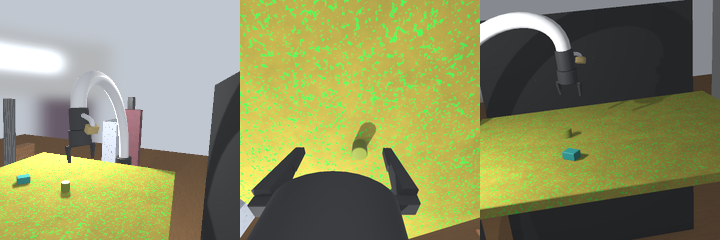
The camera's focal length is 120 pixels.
<question>does the spot at pixel (262, 14) sit further than 15 cm away from the lens</question>
<answer>Yes</answer>
<question>The cylinder located at (359, 149) — depth?</question>
<answer>24.1 cm</answer>
<question>Is it the spot at pixel (434, 16) or the spot at pixel (410, 168) that's farther from the camera?</question>
<answer>The spot at pixel (410, 168)</answer>
<question>Tell me if the spot at pixel (390, 18) is farther away than the spot at pixel (375, 164).</question>
<answer>No</answer>
<question>Which has the larger distance to the camera, the spot at pixel (370, 4) or the spot at pixel (469, 75)?</question>
<answer>The spot at pixel (469, 75)</answer>
<question>how far apart the spot at pixel (262, 14) and the spot at pixel (410, 168)</question>
<answer>39.9 cm</answer>
